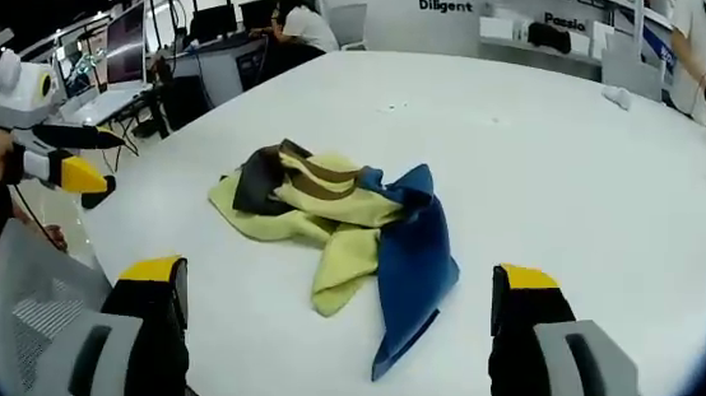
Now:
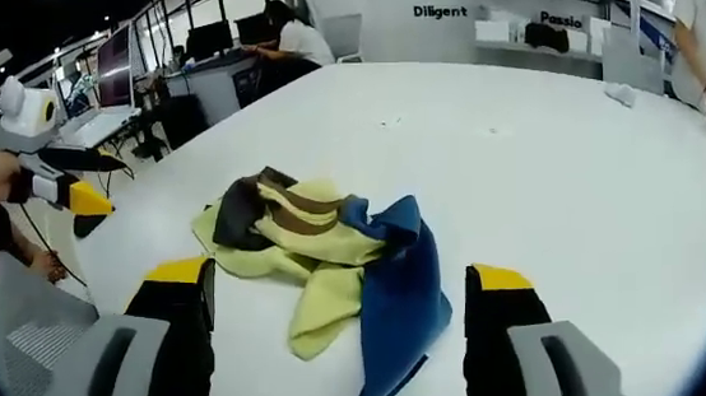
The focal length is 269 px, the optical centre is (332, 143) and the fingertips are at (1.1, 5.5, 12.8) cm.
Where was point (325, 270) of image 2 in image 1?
[344, 232]
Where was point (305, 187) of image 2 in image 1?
[321, 159]
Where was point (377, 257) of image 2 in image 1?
[394, 219]
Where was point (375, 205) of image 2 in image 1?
[388, 176]
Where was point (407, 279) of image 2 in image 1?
[419, 240]
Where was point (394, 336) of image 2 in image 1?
[409, 292]
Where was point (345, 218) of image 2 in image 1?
[364, 184]
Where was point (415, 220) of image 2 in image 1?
[429, 187]
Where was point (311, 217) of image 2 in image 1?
[330, 184]
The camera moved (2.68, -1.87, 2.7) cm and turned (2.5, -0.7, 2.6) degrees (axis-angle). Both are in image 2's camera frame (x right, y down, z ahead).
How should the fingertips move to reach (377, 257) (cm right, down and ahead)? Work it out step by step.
Match in image 1: (394, 219)
Lens distortion: too large to triangulate
Depth by eye ≈ 22.6 cm
Right of the camera ≈ 4.1 cm
Down from the camera ≈ 10.4 cm
Offset = (right, down, depth) − fingertips = (4.1, 10.4, 22.6) − (1.1, 5.5, 12.8) = (3.0, 4.9, 9.8) cm
Between the fingers? no
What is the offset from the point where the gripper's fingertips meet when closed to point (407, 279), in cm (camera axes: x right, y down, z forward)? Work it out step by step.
Match in image 1: (419, 240)
Lens distortion: too large to triangulate
Depth by eye ≈ 20.9 cm
Right of the camera ≈ 6.6 cm
Down from the camera ≈ 12.0 cm
Offset = (right, down, depth) − fingertips = (6.6, 12.0, 20.9) − (1.1, 5.5, 12.8) = (5.5, 6.5, 8.1) cm
Between the fingers? no
